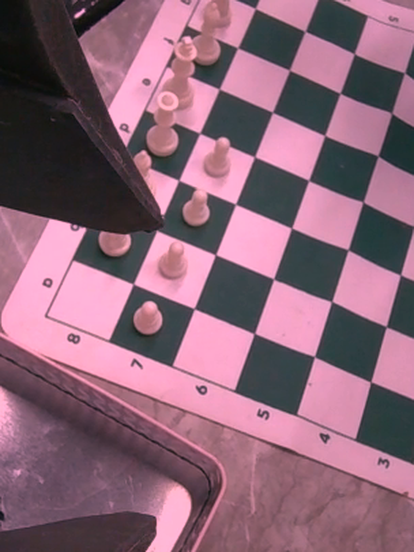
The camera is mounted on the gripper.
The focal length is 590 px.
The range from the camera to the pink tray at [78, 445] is 296 millimeters.
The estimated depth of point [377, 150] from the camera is 408 millimeters.
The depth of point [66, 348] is 319 millimeters.
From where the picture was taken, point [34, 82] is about 86 millimeters away.
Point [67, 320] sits 325 millimeters from the camera.
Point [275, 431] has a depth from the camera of 316 millimeters.
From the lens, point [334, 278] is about 362 millimeters away.
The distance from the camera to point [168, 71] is 408 millimeters.
